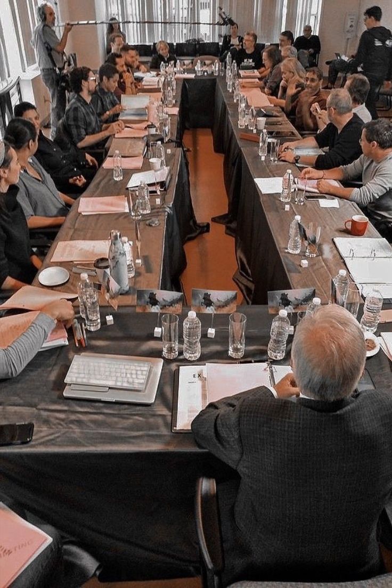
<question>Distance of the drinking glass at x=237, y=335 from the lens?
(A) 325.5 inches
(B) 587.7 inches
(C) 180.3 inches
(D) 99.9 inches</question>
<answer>(D)</answer>
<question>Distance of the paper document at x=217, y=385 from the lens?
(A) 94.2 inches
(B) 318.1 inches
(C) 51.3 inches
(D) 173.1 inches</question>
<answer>(A)</answer>
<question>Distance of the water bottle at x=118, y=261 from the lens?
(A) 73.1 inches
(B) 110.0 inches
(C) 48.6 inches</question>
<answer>(B)</answer>
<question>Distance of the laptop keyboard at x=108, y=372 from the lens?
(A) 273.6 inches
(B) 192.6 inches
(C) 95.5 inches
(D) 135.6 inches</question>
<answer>(C)</answer>
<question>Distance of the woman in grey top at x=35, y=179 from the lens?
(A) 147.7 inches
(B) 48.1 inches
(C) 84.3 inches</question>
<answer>(A)</answer>
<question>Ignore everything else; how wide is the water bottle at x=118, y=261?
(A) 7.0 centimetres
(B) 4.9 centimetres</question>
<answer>(A)</answer>
